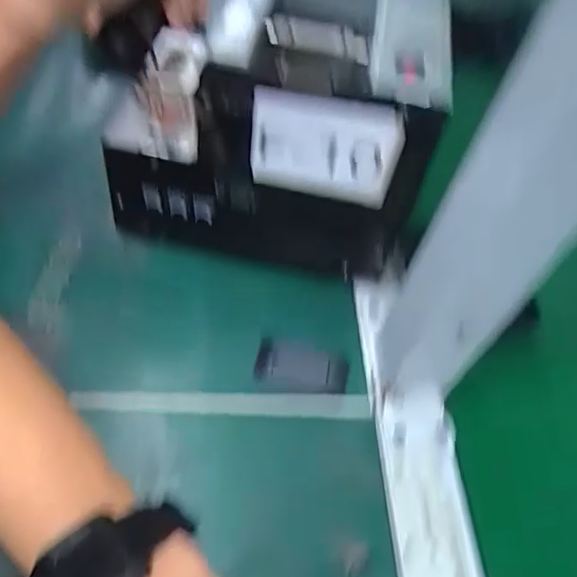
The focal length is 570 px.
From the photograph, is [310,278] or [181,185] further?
[310,278]

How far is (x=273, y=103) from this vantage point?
282 millimetres

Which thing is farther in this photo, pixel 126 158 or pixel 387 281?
pixel 387 281

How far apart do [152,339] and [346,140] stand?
18.6 cm

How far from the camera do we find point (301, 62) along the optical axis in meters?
0.330

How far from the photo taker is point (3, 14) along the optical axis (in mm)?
293

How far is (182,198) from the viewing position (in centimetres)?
34.7

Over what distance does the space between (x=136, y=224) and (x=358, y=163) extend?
6.33 inches

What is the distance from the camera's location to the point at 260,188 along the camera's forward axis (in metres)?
0.328

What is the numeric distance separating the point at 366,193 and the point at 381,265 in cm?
7.1

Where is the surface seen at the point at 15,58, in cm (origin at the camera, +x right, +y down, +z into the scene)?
(-15.2, -12.8, 31.0)

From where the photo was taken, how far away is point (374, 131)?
28.8cm

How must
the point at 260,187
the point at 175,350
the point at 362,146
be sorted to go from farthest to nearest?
the point at 175,350
the point at 260,187
the point at 362,146

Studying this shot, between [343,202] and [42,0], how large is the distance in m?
0.185

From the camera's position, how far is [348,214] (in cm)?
33.5

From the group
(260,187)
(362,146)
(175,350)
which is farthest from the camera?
(175,350)

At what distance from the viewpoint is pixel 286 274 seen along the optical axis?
1.265 feet

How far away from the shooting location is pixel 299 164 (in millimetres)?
308

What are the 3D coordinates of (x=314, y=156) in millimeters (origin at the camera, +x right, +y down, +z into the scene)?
(14, -70, 302)

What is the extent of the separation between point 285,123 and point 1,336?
0.177m

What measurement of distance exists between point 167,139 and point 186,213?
0.049 meters

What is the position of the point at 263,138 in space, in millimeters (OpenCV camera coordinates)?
(-13, -79, 300)

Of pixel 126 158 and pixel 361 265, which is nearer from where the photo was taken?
pixel 126 158
